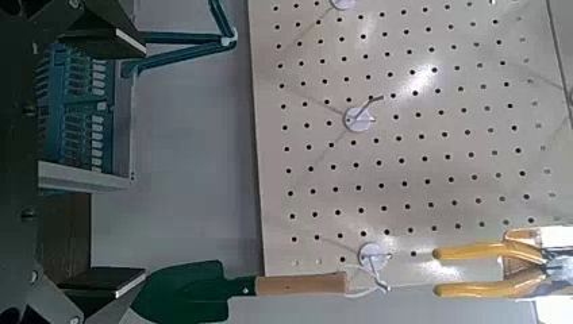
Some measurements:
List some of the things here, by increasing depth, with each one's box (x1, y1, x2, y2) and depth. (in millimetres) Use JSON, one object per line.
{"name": "yellow-handled pliers", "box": [432, 240, 573, 298], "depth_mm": 262}
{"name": "teal metal frame", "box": [120, 0, 238, 78], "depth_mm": 301}
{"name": "white pegboard", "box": [249, 0, 573, 285], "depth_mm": 374}

